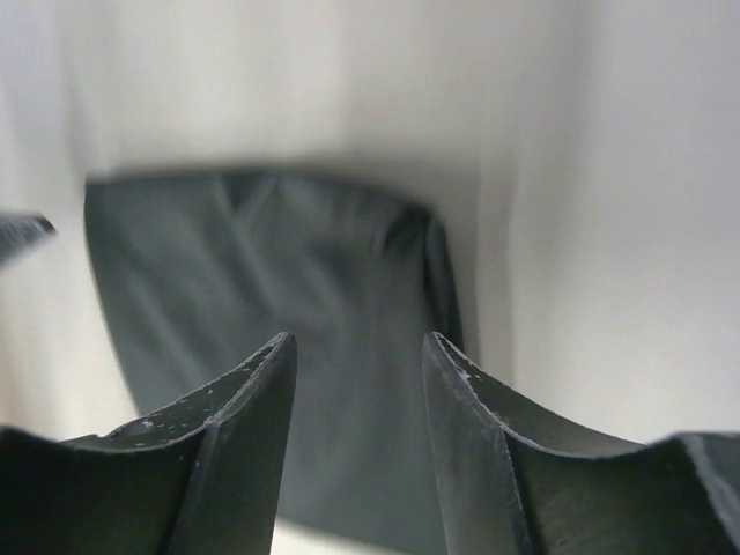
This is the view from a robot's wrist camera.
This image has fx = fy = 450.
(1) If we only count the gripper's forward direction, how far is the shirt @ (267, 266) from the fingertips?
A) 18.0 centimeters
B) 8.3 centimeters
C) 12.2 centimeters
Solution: B)
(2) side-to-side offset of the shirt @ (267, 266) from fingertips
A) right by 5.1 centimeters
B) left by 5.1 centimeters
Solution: B)
